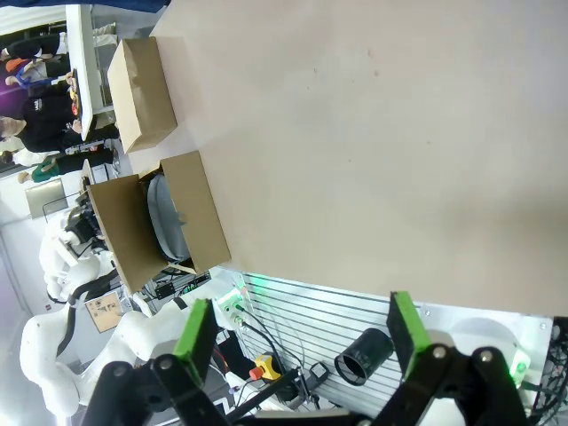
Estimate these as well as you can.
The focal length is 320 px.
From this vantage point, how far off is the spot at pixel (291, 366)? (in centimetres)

94.7 centimetres

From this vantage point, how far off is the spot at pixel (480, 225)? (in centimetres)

26.9 centimetres

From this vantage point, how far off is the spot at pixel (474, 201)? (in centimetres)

26.8 centimetres

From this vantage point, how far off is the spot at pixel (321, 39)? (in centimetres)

33.1 centimetres

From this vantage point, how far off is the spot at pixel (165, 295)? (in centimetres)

246.3 centimetres

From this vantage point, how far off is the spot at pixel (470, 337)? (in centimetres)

41.3 centimetres

